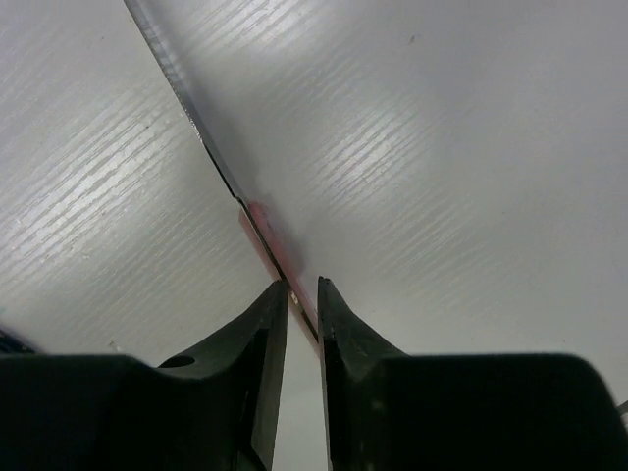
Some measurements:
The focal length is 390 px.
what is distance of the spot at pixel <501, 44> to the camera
around 0.147m
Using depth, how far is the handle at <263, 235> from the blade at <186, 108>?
around 0.056m
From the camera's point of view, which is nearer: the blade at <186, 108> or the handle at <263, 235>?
the blade
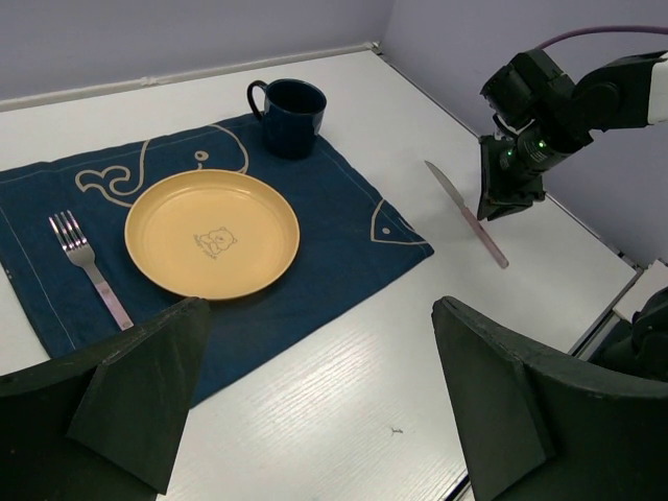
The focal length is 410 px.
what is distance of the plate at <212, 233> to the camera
around 0.501m
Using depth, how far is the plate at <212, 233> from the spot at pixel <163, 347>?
around 0.406m
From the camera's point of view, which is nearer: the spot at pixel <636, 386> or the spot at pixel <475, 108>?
the spot at pixel <636, 386>
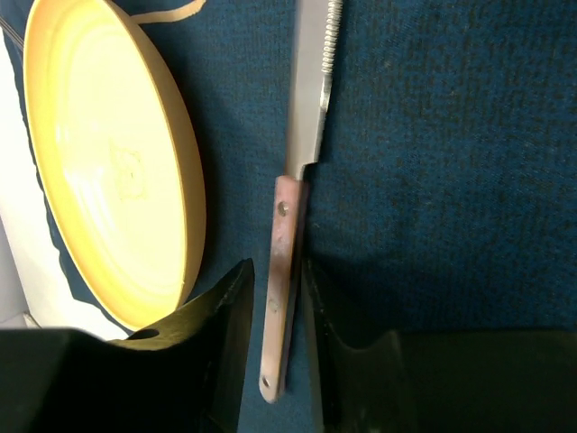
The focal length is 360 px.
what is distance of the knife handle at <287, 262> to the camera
around 0.141m
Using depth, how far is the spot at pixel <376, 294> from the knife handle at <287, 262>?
around 0.037m
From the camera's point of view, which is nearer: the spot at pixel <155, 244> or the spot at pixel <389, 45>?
the spot at pixel <389, 45>
